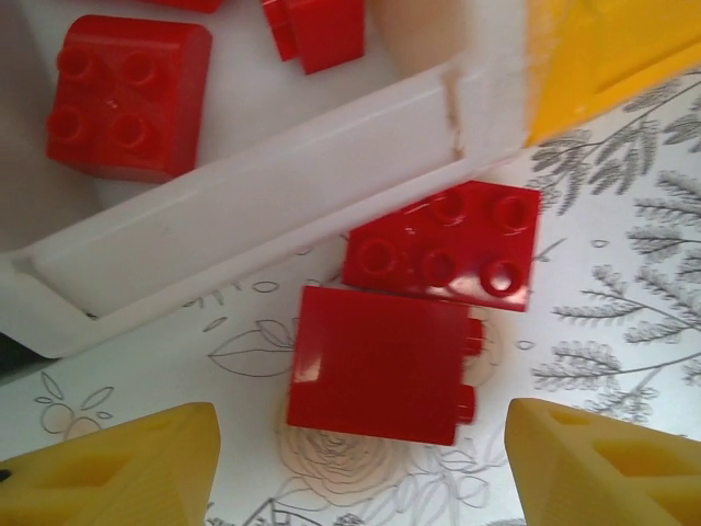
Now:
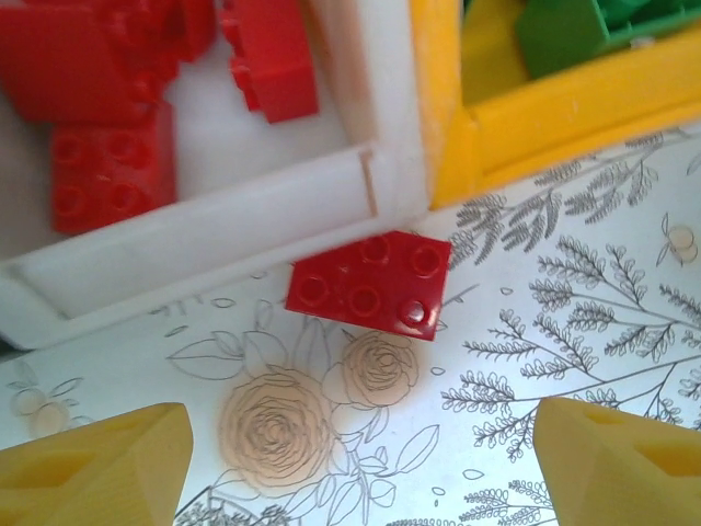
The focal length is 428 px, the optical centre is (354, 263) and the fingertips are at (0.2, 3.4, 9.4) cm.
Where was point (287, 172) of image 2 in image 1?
[346, 110]
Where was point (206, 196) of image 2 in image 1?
[244, 152]
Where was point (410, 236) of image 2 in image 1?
[490, 185]
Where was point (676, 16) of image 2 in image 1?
out of view
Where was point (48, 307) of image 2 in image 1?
[69, 306]
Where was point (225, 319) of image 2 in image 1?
[269, 305]
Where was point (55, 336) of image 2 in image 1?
[78, 342]
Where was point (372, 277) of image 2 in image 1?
[447, 238]
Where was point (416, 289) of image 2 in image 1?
[503, 249]
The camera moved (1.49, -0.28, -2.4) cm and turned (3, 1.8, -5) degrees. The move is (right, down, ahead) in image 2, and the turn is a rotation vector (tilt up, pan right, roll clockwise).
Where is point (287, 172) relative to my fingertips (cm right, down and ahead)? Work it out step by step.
Same point in image 1: (346, 110)
Lens distortion: small
Corrected for the turn = (346, 110) rotated by (-3, -1.8, 5) degrees = (345, 134)
Disparity in x = 345 - 287 = 58 px
Pixels from centre = 345 - 354 = -9 px
Depth = (focal length * move right - pixels from centre * move ahead) / disparity = (428 * 1.49 - (-9) * (-2.4)) / 58 = (637.72 - 21.6) / 58 = 616.12 / 58 = 10.6 cm
Right of the camera = (x - centre x) * depth / focal length = (287 - 354) * 10.6 / 428 = -1.7 cm
Down from the camera = (y - centre y) * depth / focal length = (172 - 263) * 10.6 / 428 = -2.3 cm
From the fingertips = (right, down, depth) - fingertips = (-1.7, -2.3, 10.6) - (0.2, 3.4, 9.4) = (-1.9, -5.7, 1.2) cm
Between the fingers? no
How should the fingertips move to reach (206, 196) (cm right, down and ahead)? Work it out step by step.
Same point in image 1: (244, 152)
Lens distortion: small
Corrected for the turn = (244, 152) rotated by (-3, -1.8, 5) degrees = (240, 165)
Disparity in x = 240 - 206 = 34 px
Pixels from centre = 240 - 354 = -114 px
Depth = (focal length * move right - pixels from centre * move ahead) / disparity = (428 * 1.49 - (-114) * (-2.4)) / 34 = (637.72 - 273.6) / 34 = 364.12 / 34 = 10.7 cm
Right of the camera = (x - centre x) * depth / focal length = (206 - 354) * 10.7 / 428 = -3.7 cm
Down from the camera = (y - centre y) * depth / focal length = (196 - 263) * 10.7 / 428 = -1.7 cm
From the fingertips = (right, down, depth) - fingertips = (-3.7, -1.7, 10.7) - (0.2, 3.4, 9.4) = (-3.9, -5.1, 1.3) cm
Between the fingers? no
